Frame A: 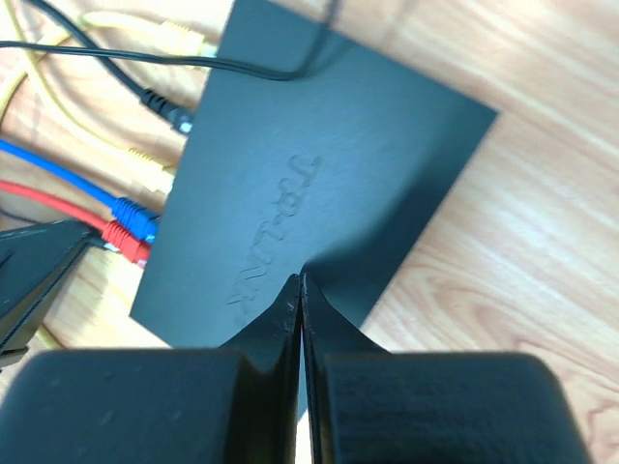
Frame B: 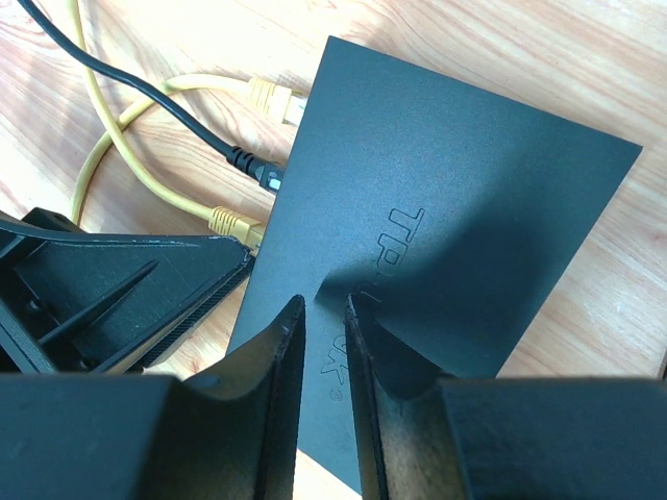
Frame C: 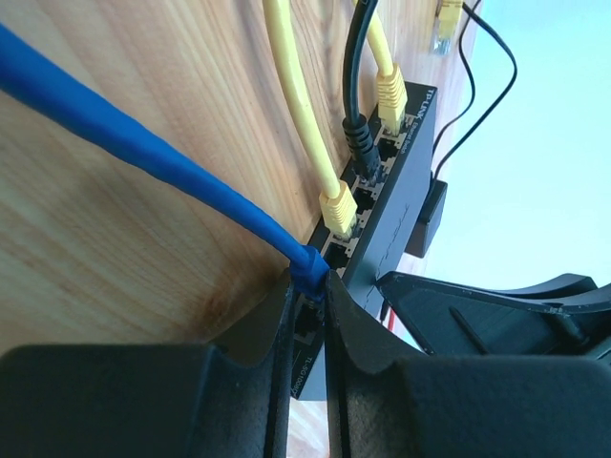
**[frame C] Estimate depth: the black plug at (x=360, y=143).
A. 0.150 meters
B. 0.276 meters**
A. 0.150 meters

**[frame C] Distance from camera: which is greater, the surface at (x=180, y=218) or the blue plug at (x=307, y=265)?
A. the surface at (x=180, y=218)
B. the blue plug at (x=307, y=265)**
B. the blue plug at (x=307, y=265)

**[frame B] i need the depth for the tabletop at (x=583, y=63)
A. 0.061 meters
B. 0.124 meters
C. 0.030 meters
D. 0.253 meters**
B. 0.124 meters

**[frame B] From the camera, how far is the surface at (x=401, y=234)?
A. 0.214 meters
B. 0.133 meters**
B. 0.133 meters

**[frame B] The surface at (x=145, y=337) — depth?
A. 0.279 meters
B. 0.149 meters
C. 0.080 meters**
B. 0.149 meters

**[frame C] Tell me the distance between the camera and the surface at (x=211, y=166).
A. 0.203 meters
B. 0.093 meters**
B. 0.093 meters

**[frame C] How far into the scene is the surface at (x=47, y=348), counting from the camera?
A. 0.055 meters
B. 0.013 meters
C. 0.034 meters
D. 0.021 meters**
C. 0.034 meters

